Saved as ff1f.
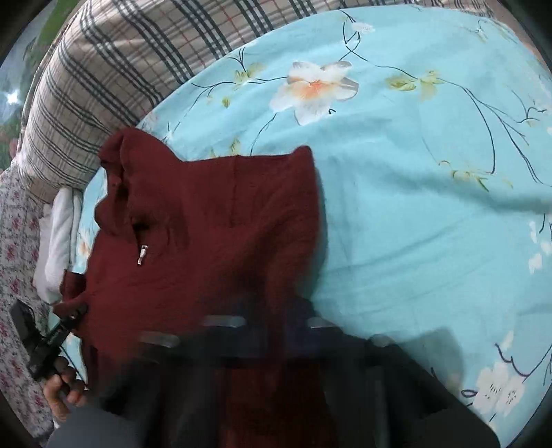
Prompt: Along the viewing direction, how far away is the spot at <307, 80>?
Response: 19.1 cm

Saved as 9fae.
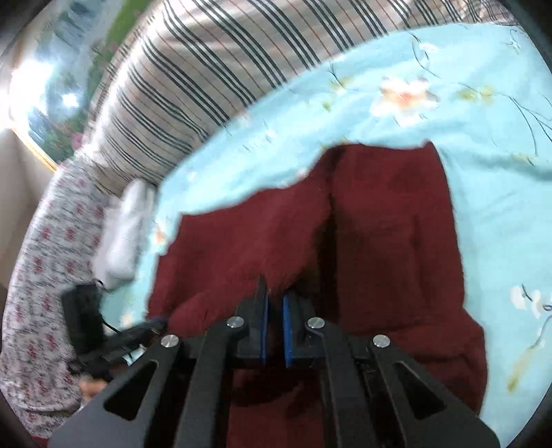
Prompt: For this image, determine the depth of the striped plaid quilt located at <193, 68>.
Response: 31.9 cm

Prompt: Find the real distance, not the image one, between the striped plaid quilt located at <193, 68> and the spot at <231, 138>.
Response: 18.1 cm

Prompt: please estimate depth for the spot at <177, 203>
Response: 47.6 cm

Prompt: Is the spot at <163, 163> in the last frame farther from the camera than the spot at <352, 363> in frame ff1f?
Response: yes

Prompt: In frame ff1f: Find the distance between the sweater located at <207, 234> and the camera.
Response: 17.5 cm

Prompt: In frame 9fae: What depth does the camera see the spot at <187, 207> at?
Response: 44.0 cm

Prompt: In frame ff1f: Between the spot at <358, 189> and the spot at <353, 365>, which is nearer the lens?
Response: the spot at <353, 365>

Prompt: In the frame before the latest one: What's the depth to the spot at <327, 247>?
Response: 12.5 cm

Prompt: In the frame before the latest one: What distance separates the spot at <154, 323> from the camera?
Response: 17.8 cm

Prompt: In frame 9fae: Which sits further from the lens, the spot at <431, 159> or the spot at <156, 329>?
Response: the spot at <156, 329>

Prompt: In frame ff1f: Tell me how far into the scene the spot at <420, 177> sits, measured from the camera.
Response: 10.6 cm

